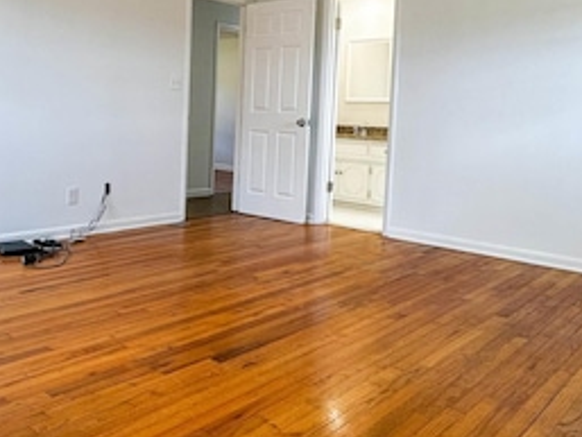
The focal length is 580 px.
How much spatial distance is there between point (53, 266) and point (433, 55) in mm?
3350

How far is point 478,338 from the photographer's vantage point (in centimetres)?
295

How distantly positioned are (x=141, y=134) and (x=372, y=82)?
3.08 meters

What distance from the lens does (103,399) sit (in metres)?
2.03

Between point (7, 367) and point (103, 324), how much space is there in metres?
0.57

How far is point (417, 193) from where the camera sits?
5.00 metres

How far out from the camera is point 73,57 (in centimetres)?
418

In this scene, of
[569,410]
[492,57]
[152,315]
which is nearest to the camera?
[569,410]

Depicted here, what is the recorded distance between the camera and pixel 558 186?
4.40 m

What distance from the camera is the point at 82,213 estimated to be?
4496 mm

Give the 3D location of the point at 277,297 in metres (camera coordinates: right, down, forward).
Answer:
(-0.11, 0.42, 3.32)

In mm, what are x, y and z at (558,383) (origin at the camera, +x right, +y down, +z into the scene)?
(1005, 617, 2523)

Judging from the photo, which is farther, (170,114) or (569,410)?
(170,114)

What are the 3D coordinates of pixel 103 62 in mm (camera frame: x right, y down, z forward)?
(-1544, -1281, 4397)

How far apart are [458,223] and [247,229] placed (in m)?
1.73

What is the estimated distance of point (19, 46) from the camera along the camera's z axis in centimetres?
382

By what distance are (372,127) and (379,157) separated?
51cm

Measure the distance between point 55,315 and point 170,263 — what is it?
3.85 feet

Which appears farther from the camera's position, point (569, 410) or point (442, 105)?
point (442, 105)

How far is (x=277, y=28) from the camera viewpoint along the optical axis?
547cm

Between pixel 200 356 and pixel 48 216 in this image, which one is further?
pixel 48 216

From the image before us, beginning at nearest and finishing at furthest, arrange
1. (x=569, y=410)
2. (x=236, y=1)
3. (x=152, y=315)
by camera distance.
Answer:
(x=569, y=410)
(x=152, y=315)
(x=236, y=1)

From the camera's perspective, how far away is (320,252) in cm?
449
